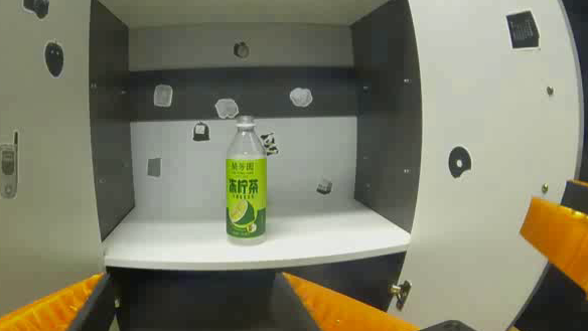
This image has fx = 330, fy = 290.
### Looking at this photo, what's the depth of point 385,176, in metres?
0.592 m

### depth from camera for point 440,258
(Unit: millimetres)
385 mm

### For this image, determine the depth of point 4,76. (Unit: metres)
0.159 m

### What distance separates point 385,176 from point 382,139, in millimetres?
77 mm

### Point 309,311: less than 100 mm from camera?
Nope

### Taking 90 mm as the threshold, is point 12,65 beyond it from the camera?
Yep

